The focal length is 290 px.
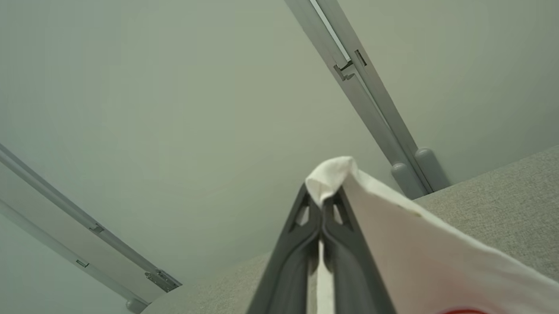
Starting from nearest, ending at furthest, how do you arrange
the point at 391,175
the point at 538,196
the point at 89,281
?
the point at 538,196 → the point at 391,175 → the point at 89,281

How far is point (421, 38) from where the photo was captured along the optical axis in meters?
0.467

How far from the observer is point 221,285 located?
0.450 metres

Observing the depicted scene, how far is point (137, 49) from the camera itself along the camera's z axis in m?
0.597

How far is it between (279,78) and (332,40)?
12.1 cm

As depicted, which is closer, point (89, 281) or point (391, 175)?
point (391, 175)

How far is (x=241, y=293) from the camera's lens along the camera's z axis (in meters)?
0.396

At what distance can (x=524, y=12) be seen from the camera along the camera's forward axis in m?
0.398

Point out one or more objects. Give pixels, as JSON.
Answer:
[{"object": "sleeve", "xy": [436, 260]}]

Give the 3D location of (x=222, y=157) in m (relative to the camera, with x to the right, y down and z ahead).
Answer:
(-0.130, 0.002, 0.693)

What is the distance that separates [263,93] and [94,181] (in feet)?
1.835

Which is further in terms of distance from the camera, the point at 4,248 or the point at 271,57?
the point at 4,248

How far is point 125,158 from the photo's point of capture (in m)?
0.758

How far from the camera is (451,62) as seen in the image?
47.2cm

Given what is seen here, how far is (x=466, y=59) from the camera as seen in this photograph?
46.2cm

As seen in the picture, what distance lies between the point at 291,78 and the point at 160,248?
690 millimetres

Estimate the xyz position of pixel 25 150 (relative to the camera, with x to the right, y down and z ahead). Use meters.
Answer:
(-0.663, -0.017, 0.813)

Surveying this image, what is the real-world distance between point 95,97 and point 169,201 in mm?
301
